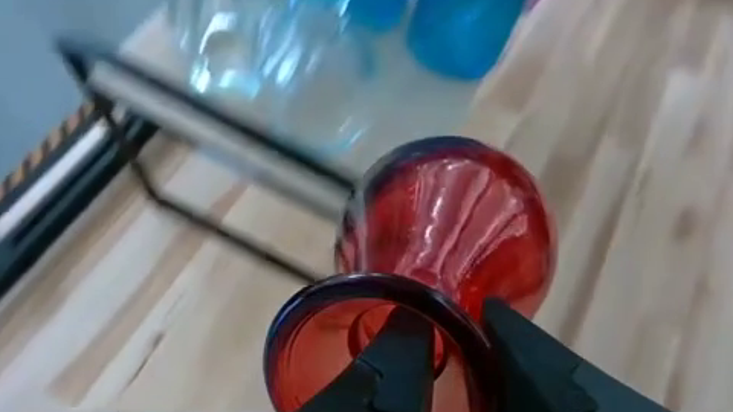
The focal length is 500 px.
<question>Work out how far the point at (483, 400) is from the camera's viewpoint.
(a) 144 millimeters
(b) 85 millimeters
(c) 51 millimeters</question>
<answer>(b)</answer>
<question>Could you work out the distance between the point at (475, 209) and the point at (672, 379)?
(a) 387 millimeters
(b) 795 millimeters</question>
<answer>(a)</answer>
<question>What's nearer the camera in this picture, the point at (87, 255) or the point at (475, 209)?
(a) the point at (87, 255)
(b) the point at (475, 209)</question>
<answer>(b)</answer>
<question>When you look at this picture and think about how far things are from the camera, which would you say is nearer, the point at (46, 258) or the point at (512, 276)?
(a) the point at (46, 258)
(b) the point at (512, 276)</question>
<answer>(b)</answer>
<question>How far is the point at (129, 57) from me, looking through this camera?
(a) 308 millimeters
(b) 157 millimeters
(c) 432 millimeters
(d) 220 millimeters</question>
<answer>(a)</answer>
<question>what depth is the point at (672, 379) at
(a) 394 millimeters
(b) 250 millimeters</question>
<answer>(a)</answer>
